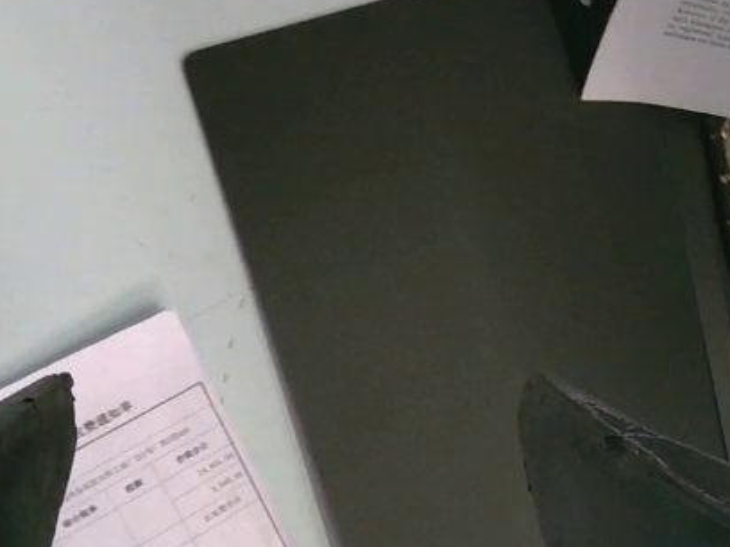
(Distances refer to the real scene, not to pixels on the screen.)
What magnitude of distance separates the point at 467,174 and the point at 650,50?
0.104 metres

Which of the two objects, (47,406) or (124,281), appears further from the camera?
(124,281)

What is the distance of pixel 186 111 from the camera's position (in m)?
0.322

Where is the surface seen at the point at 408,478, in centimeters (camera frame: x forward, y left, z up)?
(37.8, -2.1, -10.0)

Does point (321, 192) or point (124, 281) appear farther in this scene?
point (321, 192)

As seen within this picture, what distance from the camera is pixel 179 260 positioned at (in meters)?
0.326

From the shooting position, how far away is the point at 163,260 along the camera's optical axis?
1.062ft

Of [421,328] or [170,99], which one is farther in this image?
[421,328]

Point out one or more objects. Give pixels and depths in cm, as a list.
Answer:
- folder (469, 328): 38.4 cm

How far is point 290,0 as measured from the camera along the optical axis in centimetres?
33.6

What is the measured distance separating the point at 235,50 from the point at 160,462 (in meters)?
0.181

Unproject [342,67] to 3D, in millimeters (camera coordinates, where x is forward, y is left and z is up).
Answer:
(347, 11, 92)

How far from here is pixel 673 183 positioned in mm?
426

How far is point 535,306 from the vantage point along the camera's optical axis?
0.398 metres

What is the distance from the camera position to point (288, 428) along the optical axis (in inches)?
13.90

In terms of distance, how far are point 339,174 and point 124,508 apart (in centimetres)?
17.6

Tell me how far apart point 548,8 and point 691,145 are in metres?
0.113

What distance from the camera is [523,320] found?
396 millimetres
